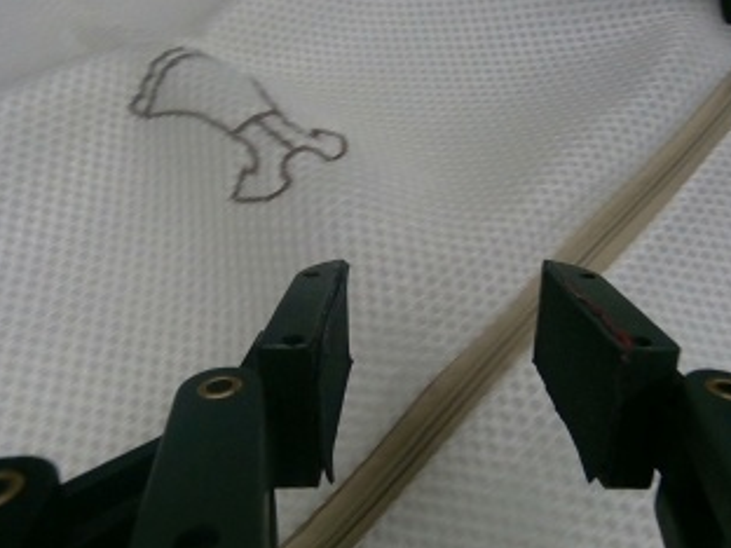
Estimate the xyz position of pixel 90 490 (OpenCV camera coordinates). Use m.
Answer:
(-0.033, 0.026, 0.064)

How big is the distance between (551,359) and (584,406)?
0.014 m

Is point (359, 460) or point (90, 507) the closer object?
point (90, 507)

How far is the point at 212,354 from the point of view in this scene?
0.157 metres

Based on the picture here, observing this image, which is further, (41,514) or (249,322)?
(249,322)

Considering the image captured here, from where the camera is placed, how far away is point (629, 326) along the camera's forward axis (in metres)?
0.075

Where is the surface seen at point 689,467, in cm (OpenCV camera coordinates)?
(4.3, 2.6, 6.4)

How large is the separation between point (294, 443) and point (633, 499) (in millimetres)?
102

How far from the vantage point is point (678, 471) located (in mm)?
66

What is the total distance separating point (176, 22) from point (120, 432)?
0.197 m

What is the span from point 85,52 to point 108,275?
121mm

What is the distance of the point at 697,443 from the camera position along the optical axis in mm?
61

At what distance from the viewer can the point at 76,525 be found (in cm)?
6.3

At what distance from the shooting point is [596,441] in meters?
0.077

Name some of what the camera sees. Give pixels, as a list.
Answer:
- zipper [603, 233]

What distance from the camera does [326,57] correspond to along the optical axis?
0.234 m

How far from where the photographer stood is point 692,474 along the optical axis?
6.4cm
